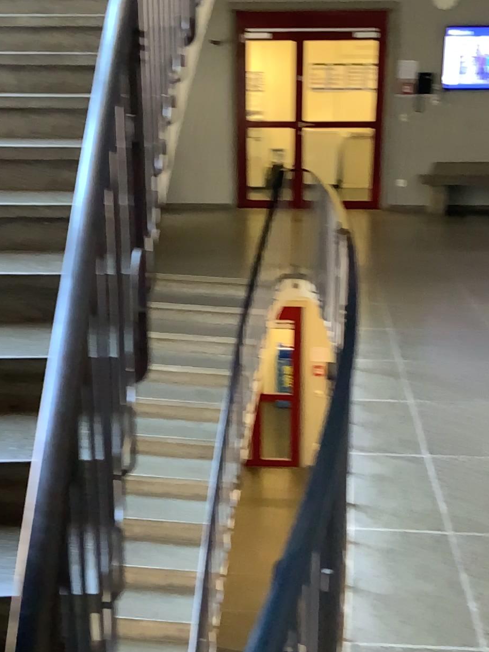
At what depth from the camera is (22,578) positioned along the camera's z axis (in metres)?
0.99

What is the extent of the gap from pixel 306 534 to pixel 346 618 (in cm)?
96

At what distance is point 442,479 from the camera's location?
11.7 ft

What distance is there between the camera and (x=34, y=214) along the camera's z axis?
8.99ft

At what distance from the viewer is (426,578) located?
2.84m

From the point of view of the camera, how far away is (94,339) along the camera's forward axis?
1.54 meters

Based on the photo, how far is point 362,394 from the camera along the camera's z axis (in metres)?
4.51

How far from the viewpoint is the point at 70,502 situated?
1.37 metres

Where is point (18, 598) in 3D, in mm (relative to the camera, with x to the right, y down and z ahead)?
(-246, 297, 932)

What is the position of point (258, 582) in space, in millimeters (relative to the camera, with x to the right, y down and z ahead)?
(20, 375, 1244)

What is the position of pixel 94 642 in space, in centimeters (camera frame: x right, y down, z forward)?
(-24, 50, 135)

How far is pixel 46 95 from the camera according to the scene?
136 inches

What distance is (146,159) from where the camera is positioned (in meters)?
2.84

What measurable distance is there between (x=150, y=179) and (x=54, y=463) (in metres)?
1.74
